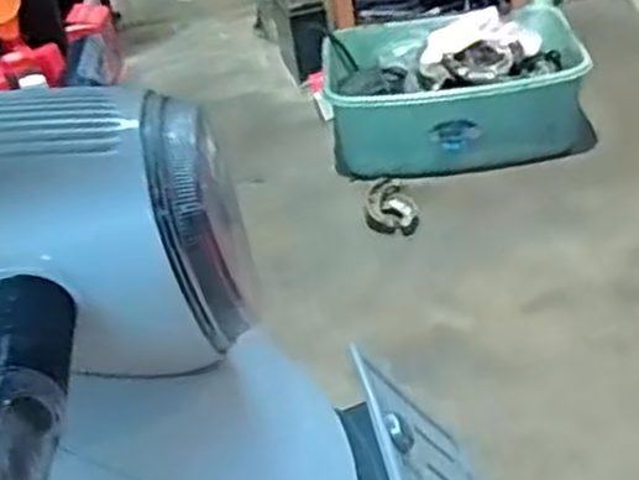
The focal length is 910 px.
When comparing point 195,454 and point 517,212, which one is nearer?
point 195,454

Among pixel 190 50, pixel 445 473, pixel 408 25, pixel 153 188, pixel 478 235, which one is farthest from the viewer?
pixel 190 50

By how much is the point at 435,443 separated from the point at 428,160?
1.065 m

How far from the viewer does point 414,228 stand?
1.413 m

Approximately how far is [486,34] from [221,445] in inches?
58.97

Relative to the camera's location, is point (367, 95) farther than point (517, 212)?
Yes

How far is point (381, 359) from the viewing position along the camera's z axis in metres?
1.155

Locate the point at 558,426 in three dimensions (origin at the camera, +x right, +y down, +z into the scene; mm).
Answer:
(257, 201, 958)

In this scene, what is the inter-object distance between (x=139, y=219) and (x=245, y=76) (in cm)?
201.8

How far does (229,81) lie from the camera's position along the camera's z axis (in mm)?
2198

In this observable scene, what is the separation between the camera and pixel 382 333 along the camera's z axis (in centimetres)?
120.0

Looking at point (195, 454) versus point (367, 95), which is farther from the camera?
point (367, 95)

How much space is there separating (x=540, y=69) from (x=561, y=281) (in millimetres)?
478

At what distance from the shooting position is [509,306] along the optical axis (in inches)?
47.20

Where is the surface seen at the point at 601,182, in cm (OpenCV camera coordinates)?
(43.7, -8.9, 138.7)

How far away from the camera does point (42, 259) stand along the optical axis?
0.824 ft

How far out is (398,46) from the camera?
5.743 ft

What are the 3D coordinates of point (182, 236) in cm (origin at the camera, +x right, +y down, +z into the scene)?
(-3.9, -0.1, 26.4)

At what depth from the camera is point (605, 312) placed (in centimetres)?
115.0

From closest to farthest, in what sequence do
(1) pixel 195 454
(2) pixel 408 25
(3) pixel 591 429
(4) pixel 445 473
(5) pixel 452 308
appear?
(1) pixel 195 454
(4) pixel 445 473
(3) pixel 591 429
(5) pixel 452 308
(2) pixel 408 25

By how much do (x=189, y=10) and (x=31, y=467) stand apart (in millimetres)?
2382

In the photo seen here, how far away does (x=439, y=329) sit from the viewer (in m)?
1.184

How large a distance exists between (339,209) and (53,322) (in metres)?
1.236
